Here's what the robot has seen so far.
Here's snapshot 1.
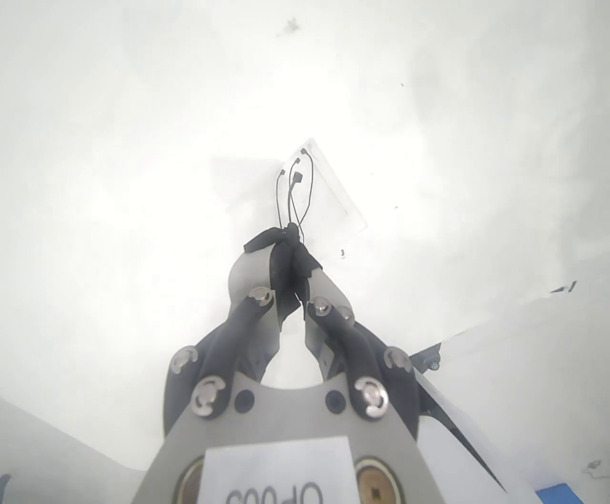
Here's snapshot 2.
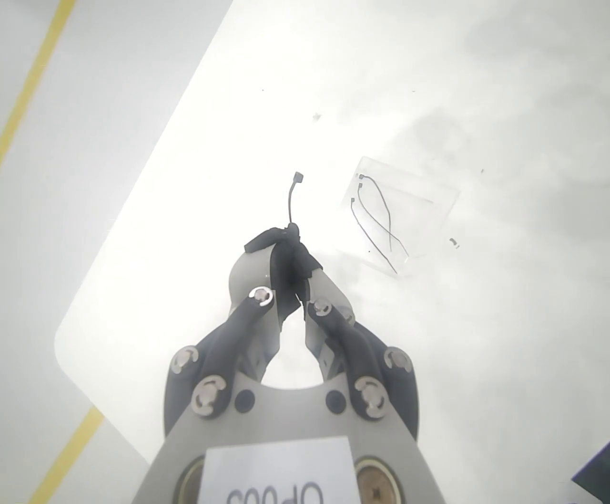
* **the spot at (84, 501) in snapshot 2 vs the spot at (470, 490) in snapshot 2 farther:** The spot at (84, 501) in snapshot 2
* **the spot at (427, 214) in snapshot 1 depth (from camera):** 24.3 cm
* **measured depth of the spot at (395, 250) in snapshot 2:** 23.8 cm
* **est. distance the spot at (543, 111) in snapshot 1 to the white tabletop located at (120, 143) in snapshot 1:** 41.5 cm
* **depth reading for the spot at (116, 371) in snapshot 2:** 32.9 cm
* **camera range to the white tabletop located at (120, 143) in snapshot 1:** 19.3 cm
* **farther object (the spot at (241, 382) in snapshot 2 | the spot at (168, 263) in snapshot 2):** The spot at (168, 263) in snapshot 2
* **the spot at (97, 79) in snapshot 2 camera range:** 97.4 cm
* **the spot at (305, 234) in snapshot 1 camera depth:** 23.9 cm
